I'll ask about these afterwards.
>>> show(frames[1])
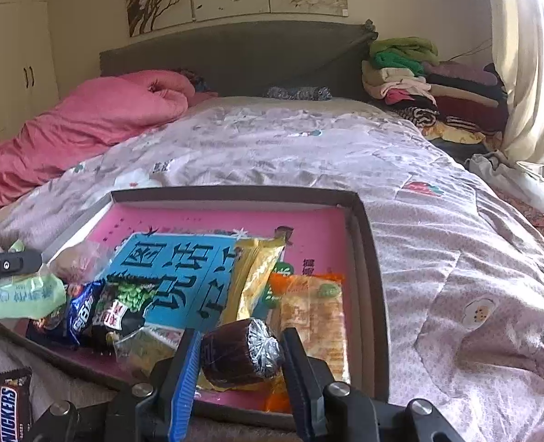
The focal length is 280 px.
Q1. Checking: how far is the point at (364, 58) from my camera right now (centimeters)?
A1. 169.8cm

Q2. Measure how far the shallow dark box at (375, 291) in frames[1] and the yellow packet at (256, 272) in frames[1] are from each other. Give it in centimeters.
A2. 8.0cm

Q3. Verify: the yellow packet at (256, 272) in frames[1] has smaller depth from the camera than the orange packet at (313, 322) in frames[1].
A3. No

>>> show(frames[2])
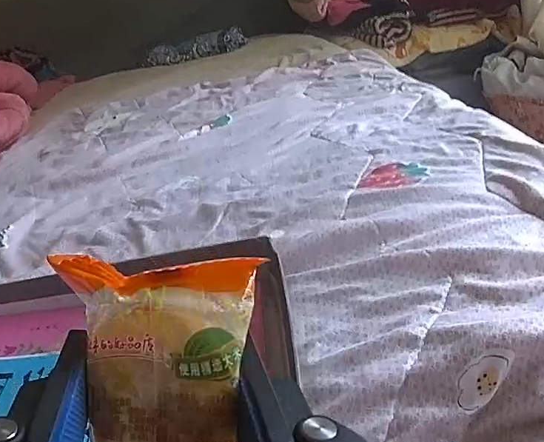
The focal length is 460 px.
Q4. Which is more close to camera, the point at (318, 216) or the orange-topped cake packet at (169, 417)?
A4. The orange-topped cake packet at (169, 417)

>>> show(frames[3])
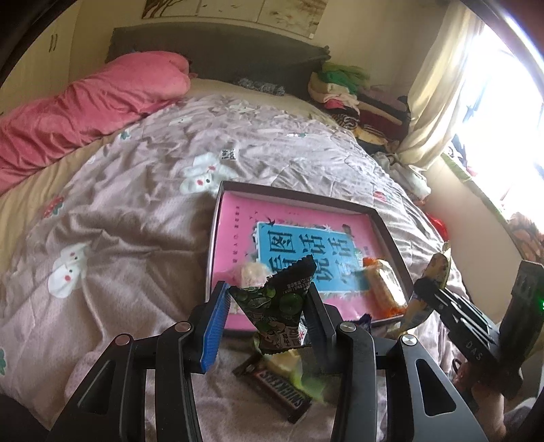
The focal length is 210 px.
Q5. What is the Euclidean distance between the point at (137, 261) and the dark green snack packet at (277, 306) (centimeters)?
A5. 20.2cm

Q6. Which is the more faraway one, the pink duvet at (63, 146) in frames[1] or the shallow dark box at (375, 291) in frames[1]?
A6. The pink duvet

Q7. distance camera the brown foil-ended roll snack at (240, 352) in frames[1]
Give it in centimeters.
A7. 9.7cm

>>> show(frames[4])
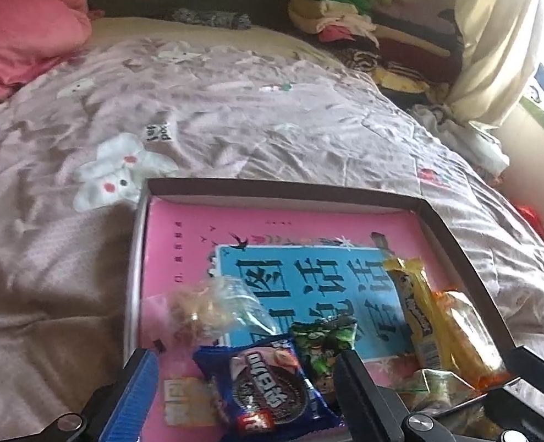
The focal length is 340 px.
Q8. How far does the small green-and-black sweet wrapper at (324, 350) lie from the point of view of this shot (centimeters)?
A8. 19.8cm

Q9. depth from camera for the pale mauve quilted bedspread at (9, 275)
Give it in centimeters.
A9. 17.9cm

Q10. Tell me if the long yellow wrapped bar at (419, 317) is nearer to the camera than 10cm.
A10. No

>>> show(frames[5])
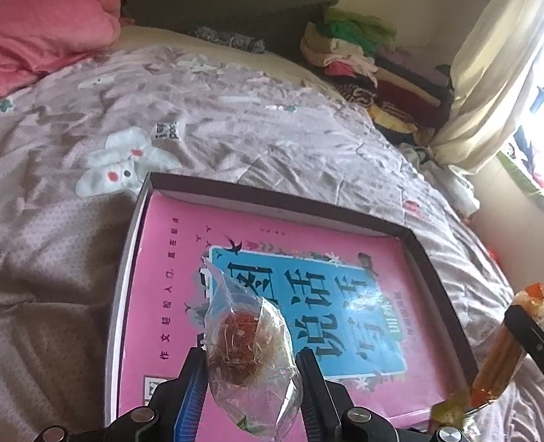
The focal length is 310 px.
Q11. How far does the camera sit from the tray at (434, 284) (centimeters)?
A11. 30.0cm

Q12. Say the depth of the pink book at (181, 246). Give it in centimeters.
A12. 23.8cm

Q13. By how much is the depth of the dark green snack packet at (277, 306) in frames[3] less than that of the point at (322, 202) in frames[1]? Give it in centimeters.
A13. 18.2cm

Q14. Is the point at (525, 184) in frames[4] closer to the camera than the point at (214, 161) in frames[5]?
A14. No

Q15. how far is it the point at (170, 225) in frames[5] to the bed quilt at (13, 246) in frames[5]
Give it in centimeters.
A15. 13.0cm

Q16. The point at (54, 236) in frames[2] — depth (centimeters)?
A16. 45.1cm

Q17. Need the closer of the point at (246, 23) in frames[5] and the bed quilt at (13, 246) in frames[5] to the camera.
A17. The bed quilt at (13, 246) in frames[5]

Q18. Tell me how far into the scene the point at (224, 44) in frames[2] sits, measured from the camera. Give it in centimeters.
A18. 165.1cm

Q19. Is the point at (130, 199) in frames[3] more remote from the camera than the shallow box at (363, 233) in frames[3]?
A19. No

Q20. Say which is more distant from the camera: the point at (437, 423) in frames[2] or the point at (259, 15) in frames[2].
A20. The point at (259, 15) in frames[2]

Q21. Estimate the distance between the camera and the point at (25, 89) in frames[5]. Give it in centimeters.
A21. 38.9cm

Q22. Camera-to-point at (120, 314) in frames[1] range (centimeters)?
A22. 15.9cm

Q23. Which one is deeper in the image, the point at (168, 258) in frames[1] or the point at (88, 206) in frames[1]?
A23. The point at (88, 206) in frames[1]

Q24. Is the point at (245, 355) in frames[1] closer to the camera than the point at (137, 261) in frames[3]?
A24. Yes

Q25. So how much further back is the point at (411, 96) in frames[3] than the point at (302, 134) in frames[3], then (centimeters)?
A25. 57.2cm

